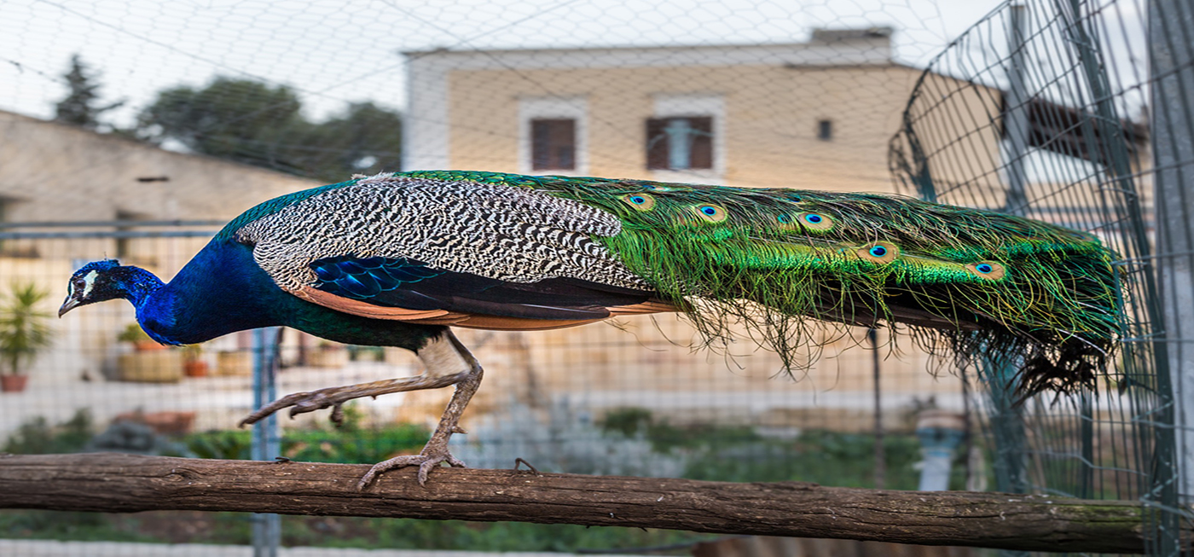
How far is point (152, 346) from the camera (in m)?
6.340
